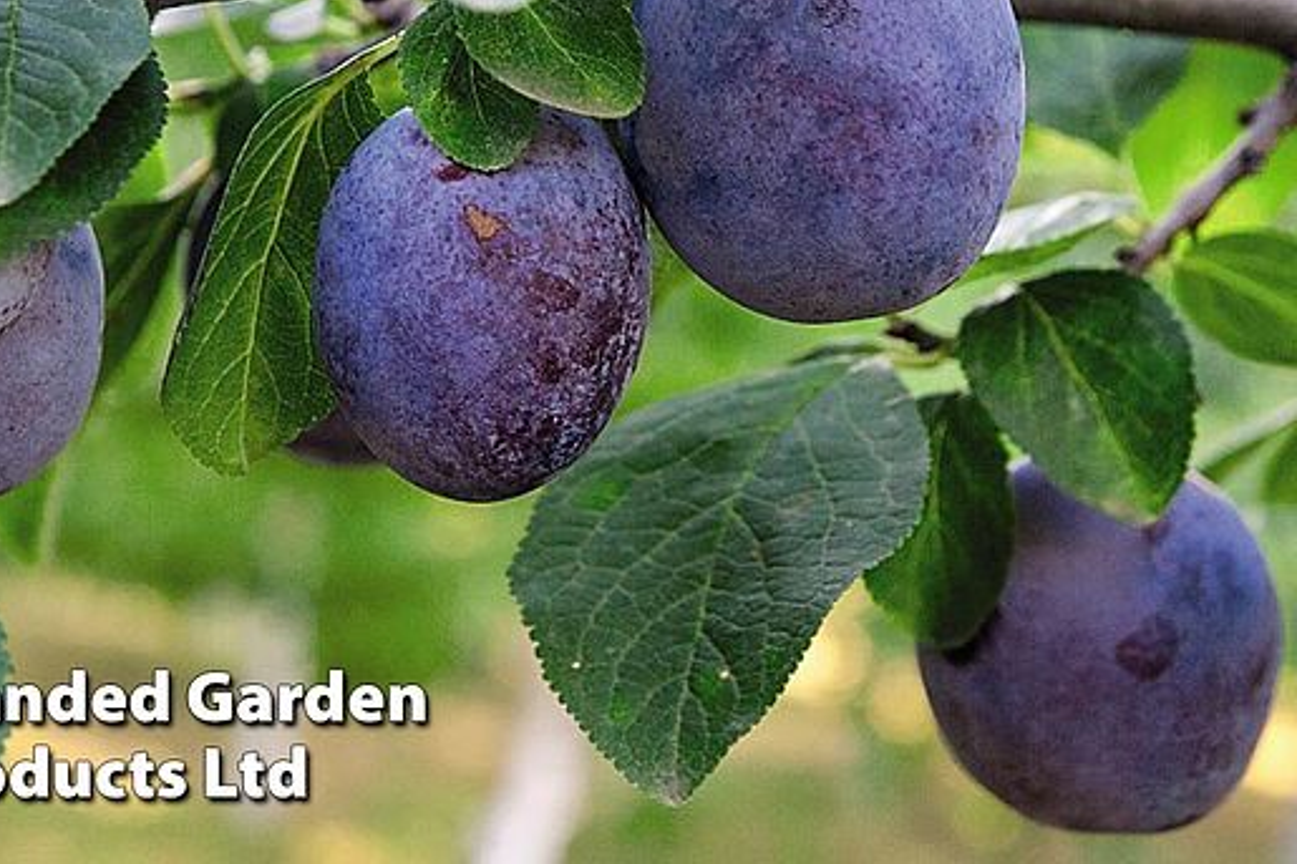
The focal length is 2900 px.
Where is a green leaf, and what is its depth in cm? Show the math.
Position in the image: (713, 555)
Opposite edges: (572, 711), (885, 369)
Size in pixels = √((885 - 572)² + (711 - 369)²) = 464 px
Real size ≈ 5.9 cm
Distance from the camera = focal length × real size / size in pixels = 2900 × 5.9 / 464 = 36.9 cm
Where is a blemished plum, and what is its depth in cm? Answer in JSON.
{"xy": [824, 99], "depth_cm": 30.5}
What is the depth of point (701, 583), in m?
0.36
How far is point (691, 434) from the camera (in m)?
0.39
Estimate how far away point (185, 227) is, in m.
0.42
